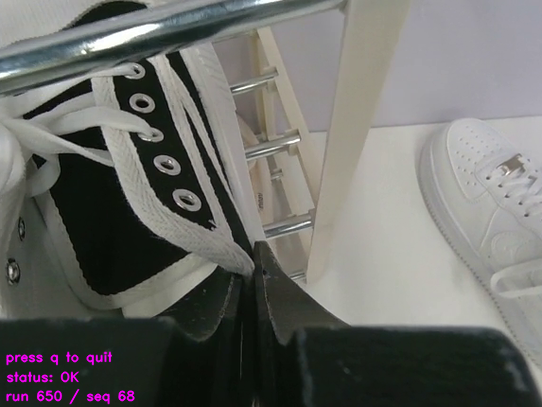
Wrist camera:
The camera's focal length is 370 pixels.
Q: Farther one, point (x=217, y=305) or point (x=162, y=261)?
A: Point (x=162, y=261)
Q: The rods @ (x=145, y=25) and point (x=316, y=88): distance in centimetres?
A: 33.9 cm
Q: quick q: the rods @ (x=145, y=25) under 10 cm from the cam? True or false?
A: True
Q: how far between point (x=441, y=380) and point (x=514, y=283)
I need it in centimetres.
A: 36.2 cm
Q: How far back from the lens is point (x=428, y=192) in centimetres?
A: 42.2 cm
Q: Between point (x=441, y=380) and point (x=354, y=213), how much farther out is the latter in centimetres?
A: 39.7 cm
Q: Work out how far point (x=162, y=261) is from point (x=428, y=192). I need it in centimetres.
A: 35.4 cm
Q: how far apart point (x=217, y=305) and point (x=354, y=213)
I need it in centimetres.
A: 36.3 cm
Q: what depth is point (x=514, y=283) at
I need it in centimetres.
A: 32.9 cm
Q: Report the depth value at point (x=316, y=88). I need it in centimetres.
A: 40.0 cm
